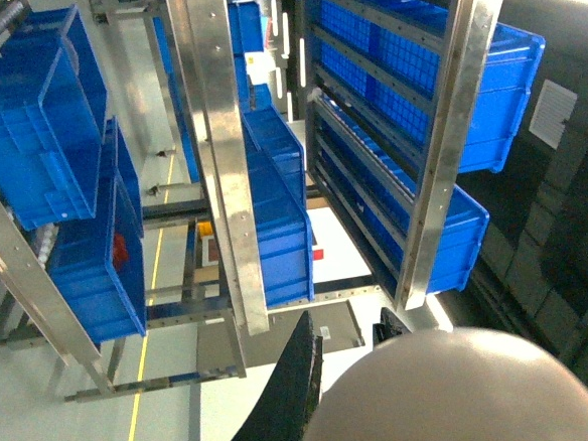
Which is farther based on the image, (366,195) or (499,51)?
(366,195)

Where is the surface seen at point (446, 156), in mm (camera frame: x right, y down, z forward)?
(388, -163, 1028)

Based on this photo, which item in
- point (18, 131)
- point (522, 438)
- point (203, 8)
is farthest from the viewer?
point (18, 131)

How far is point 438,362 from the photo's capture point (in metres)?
0.067

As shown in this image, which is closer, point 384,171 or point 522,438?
point 522,438

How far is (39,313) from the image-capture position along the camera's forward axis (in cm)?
110.5

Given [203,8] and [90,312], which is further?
[90,312]

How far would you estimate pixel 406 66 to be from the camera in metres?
1.147

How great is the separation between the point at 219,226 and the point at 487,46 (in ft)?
2.409

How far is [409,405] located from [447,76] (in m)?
0.953

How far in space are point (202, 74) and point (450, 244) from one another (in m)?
0.900

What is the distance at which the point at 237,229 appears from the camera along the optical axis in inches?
40.66

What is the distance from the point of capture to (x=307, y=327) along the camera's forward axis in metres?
0.092

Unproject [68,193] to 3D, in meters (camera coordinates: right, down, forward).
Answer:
(-0.544, -0.065, 0.997)

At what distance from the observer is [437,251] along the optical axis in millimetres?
1270

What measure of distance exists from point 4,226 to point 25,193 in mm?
89

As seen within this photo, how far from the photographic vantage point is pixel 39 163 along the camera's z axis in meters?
0.938

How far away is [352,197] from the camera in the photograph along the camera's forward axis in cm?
177.0

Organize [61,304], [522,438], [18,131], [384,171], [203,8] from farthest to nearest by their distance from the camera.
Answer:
[384,171]
[61,304]
[18,131]
[203,8]
[522,438]

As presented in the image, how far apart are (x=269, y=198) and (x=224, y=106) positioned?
423mm

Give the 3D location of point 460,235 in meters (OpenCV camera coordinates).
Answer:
(0.522, 0.046, 1.258)

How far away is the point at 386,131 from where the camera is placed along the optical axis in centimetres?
126.5

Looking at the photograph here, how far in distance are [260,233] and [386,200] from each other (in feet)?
1.847
